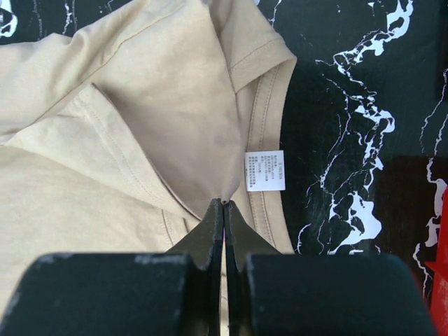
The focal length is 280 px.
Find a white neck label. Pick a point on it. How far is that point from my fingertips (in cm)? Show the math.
Where the fingertips would meet: at (223, 206), depth: about 14.9 cm
White neck label: at (264, 171), depth: about 20.1 cm
Ahead = object depth - fingertip depth = 20.1 - 14.9 = 5.2 cm
Right of the fingertips: about 2.9 cm
Down from the fingertips: about -1.9 cm
Straight-line distance = sqrt(ahead^2 + right^2 + down^2) = sqrt(5.2^2 + 2.9^2 + (-1.9)^2) = 6.2 cm
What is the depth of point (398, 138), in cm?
20.2
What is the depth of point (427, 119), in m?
0.20
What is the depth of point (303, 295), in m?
0.03
